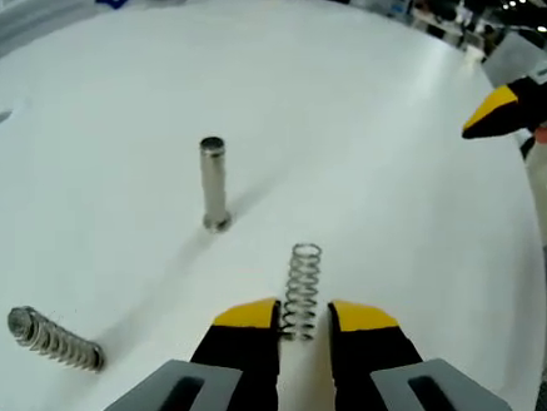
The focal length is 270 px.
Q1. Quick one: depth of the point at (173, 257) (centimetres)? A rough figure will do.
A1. 14 cm

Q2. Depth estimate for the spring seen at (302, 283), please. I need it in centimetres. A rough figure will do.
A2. 13 cm

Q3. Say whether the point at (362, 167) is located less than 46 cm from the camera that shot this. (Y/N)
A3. Y

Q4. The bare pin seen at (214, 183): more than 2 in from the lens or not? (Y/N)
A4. Y

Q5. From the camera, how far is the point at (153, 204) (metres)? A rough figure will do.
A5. 0.16 m

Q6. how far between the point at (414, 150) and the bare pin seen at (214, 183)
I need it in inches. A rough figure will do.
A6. 8 in

